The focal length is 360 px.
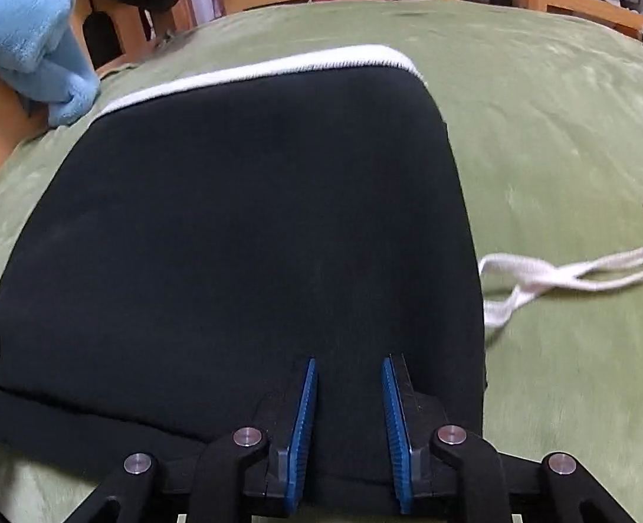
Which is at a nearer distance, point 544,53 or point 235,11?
point 544,53

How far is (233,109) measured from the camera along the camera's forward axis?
184 mm

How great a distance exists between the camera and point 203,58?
0.663 meters

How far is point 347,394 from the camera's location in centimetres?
11.1

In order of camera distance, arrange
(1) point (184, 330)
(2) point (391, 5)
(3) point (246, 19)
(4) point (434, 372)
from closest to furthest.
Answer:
1. (4) point (434, 372)
2. (1) point (184, 330)
3. (2) point (391, 5)
4. (3) point (246, 19)

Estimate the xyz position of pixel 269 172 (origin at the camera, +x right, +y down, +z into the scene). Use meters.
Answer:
(-0.024, -0.040, 0.161)

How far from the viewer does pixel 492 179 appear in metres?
0.239

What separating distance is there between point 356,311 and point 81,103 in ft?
2.457

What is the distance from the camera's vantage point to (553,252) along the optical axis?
184 mm

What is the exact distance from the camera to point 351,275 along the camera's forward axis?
132 mm

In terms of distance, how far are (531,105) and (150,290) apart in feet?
1.296

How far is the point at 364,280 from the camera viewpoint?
0.429 ft

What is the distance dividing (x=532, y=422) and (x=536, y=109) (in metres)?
0.333

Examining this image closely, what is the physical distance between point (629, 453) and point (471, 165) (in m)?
0.221

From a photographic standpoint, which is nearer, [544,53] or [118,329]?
[118,329]

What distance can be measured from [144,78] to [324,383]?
81.9 cm

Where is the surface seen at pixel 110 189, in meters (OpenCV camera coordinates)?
(-0.123, -0.042, 0.183)

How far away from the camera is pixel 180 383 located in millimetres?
120

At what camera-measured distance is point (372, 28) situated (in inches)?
24.29

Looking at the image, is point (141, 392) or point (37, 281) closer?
point (141, 392)

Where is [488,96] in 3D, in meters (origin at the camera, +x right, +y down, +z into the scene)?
(0.180, -0.185, 0.344)

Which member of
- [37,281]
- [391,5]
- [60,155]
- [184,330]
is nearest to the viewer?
[184,330]

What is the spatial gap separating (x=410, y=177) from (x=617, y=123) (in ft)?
1.172
